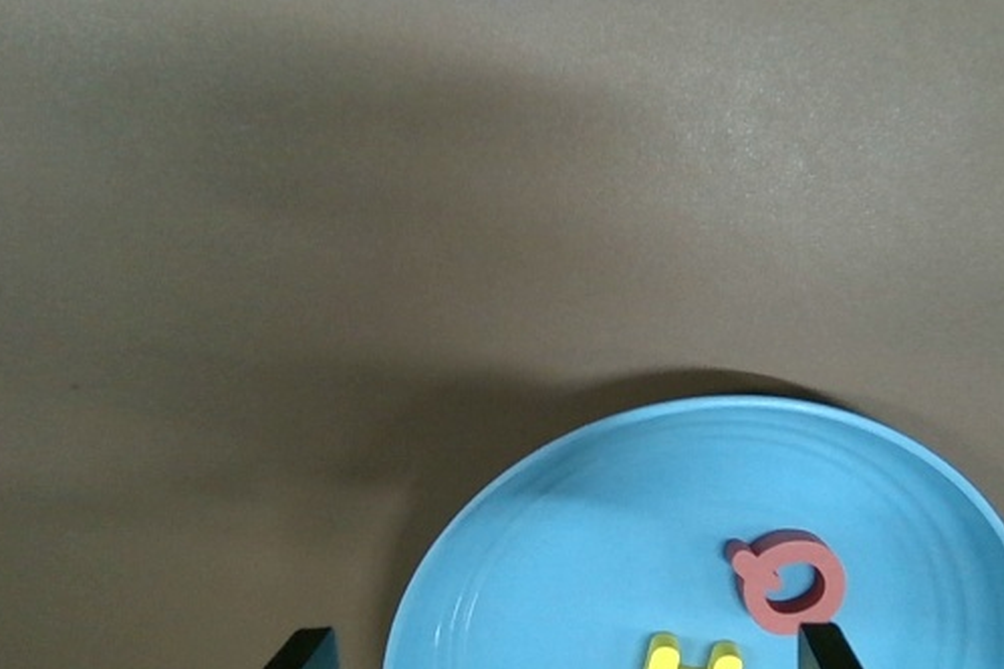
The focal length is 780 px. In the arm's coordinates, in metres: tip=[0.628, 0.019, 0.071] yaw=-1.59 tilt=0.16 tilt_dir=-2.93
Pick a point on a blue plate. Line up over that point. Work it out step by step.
Blue plate: at (587, 551)
Spot straight below the gripper: (573, 494)
Offset right in the image ≈ 0.004 m
Offset up in the image ≈ -0.020 m
Image right, in the arm's axes = (cos(yaw), sin(yaw)) = (cos(-1.59), sin(-1.59)) = (-0.019, -1.000)
Image up, in the arm's axes = (-sin(yaw), cos(yaw)) = (1.000, -0.019)
Move = offset right * image right + offset up * image up = 0.004 * (-0.019, -1.000) + (-0.020) * (1.000, -0.019) = (-0.020, -0.004) m
Target = tip + move = (0.628, 0.019) + (-0.020, -0.004) = (0.608, 0.015) m
Length of the move = sqrt((-0.020)^2 + (-0.004)^2) = 0.02040 m
Lined up before moving (within 0.02 m)? 0.02040 >= 0.02, so no
